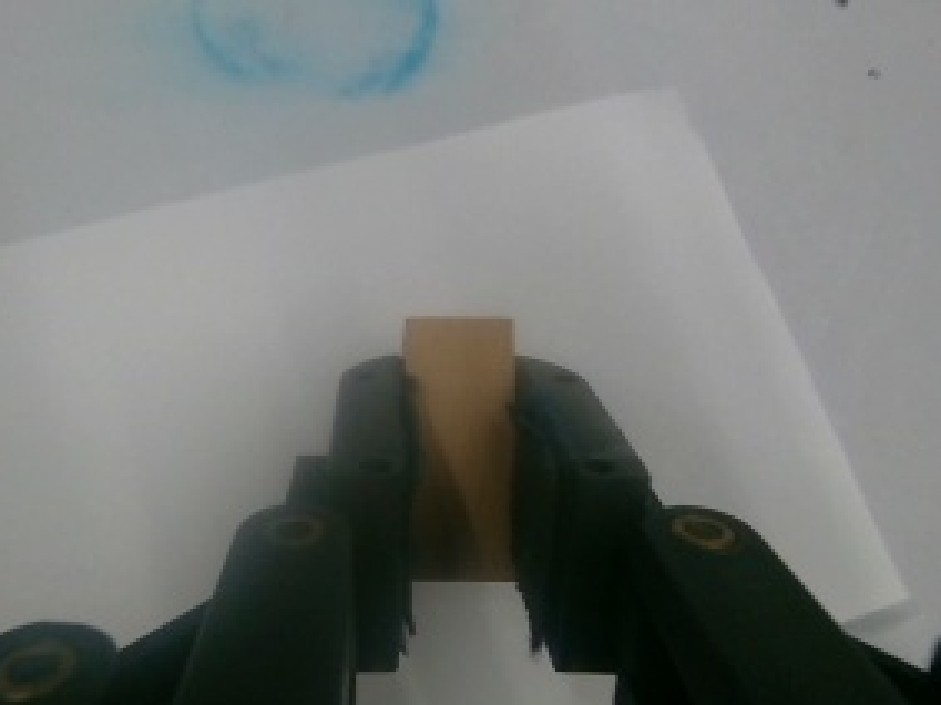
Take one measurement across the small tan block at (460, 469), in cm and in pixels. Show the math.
True span ≈ 3.6 cm
Opposite edges: (460, 317), (460, 580)
Span in the image = 580 − 317 = 263 px
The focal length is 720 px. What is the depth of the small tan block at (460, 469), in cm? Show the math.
Depth = focal length × true span ÷ span in the image = 720 × 3.6 ÷ 263 = 9.9 cm
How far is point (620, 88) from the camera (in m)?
0.14
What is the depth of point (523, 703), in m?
0.11
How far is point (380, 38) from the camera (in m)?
0.14
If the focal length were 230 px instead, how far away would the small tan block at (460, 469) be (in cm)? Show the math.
Depth = focal length × true span ÷ span in the image = 230 × 3.6 ÷ 263 = 3.1 cm
